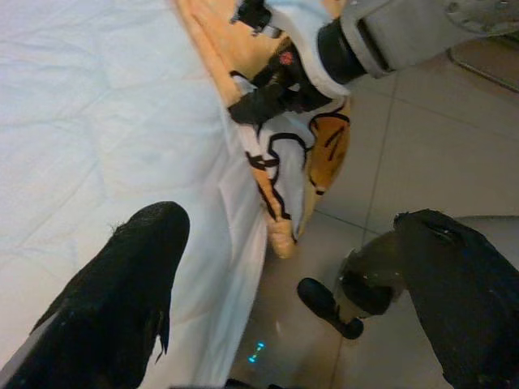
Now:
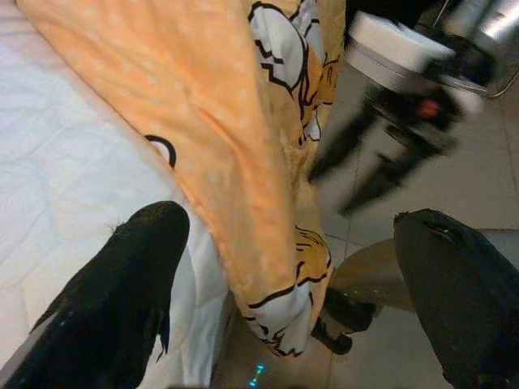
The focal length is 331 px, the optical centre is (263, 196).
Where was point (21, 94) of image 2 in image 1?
[72, 54]
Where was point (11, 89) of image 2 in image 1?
[63, 49]
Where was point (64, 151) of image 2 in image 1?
[112, 111]
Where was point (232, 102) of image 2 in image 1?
hidden
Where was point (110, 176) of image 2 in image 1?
[155, 139]
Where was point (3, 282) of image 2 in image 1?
[56, 230]
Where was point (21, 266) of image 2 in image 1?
[72, 217]
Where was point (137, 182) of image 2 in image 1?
[180, 147]
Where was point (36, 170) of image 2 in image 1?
[85, 128]
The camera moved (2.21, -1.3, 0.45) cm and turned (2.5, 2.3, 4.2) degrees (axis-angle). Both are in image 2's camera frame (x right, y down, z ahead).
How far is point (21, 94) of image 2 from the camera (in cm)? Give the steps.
Match in image 1: (72, 54)
Lens distortion: small
With the camera's turn undone = (72, 54) rotated by (-2.5, -2.3, -4.2) degrees = (48, 82)
Parallax in x = 48 - 21 = 27 px
Pixels from centre = 48 - 263 = -215 px
Depth = (focal length * move right - pixels from centre * move ahead) / parallax = (331 * 2.21 - (-215) * 0.45) / 27 = (731.51 - (-96.75)) / 27 = 828.26 / 27 = 30.7 cm
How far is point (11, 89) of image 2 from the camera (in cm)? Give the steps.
Match in image 1: (63, 49)
Lens distortion: small
With the camera's turn undone = (63, 49) rotated by (-2.5, -2.3, -4.2) degrees = (38, 78)
Parallax in x = 38 - 11 = 27 px
Pixels from centre = 38 - 263 = -225 px
Depth = (focal length * move right - pixels from centre * move ahead) / parallax = (331 * 2.21 - (-225) * 0.45) / 27 = (731.51 - (-101.25)) / 27 = 832.76 / 27 = 30.8 cm
